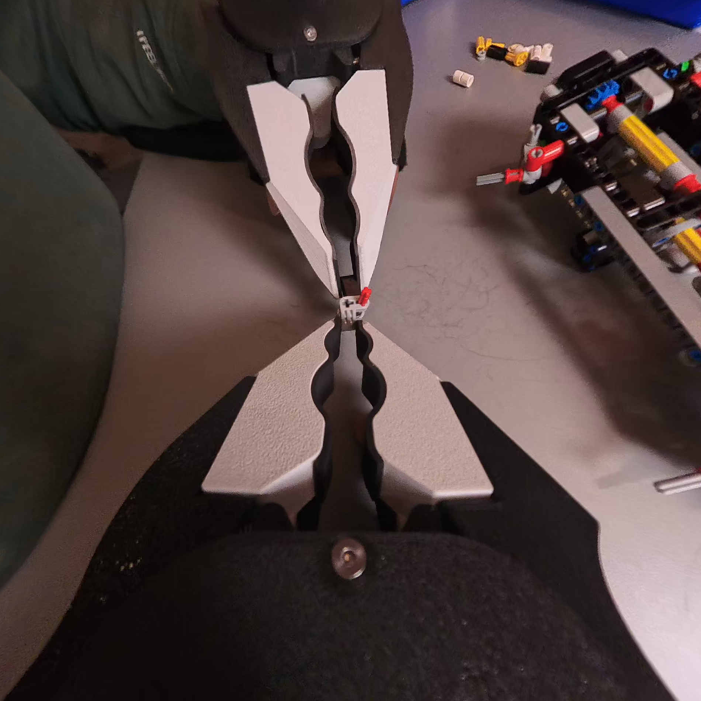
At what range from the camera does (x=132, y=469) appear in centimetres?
16.2

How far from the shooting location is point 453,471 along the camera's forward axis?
68 mm

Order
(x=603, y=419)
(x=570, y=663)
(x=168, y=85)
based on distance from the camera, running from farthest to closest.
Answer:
(x=168, y=85), (x=603, y=419), (x=570, y=663)

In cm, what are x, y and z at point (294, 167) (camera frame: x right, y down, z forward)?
(-2.7, -8.7, 14.0)

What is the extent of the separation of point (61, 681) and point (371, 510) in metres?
0.113

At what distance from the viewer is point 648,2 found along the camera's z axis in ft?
0.800

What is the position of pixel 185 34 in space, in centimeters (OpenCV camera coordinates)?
(-12.1, -23.2, 21.7)

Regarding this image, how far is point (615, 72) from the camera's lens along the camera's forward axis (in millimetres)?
146

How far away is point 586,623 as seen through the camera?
0.150 ft

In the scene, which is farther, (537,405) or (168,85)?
(168,85)

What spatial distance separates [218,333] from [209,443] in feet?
0.429

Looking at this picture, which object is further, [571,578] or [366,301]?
[366,301]

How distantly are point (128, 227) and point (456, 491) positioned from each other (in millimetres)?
304

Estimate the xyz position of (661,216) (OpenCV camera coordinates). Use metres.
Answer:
(0.130, -0.056, 0.124)

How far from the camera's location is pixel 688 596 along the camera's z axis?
0.368 feet

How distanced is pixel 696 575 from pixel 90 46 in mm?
493

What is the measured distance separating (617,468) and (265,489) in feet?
0.505

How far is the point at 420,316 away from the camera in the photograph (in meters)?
0.174

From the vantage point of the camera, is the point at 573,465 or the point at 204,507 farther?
the point at 573,465

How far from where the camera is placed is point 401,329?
0.566 ft

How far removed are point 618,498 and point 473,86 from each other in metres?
0.315

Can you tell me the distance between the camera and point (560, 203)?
0.628ft

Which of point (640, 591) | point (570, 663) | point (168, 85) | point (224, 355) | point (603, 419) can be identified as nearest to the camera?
point (570, 663)
